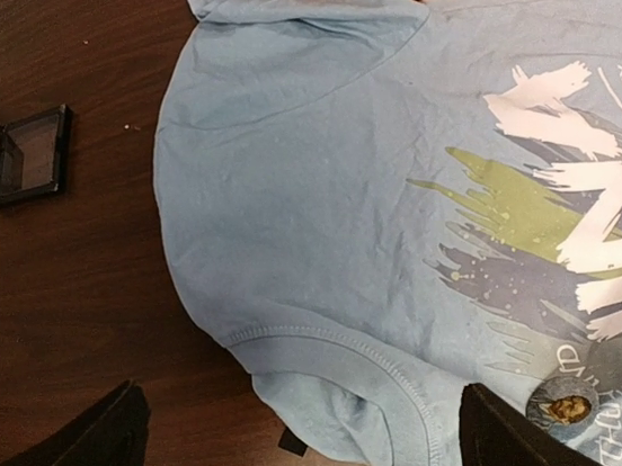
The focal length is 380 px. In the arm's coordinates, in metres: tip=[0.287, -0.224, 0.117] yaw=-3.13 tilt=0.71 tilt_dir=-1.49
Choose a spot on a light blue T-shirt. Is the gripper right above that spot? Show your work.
Light blue T-shirt: pixel (403, 185)
Going straight down, the gripper lands at: (312, 372)
Offset right in the picture ~ 0.052 m
Offset up in the picture ~ 0.099 m
Picture right, in the arm's axes = (cos(yaw), sin(yaw)) = (cos(-3.13), sin(-3.13)) = (-1.000, -0.012)
Picture up, in the arm's axes = (-sin(yaw), cos(yaw)) = (0.012, -1.000)
Move = offset right * picture right + offset up * picture up = 0.052 * (-1.000, -0.012) + 0.099 * (0.012, -1.000) = (-0.051, -0.100) m
New position = tip + move = (0.287, -0.224) + (-0.051, -0.100) = (0.236, -0.324) m
Length of the move = sqrt((-0.051)**2 + (-0.100)**2) = 0.112 m
Lined up (within 0.02 m)? 0.112 >= 0.02, so no
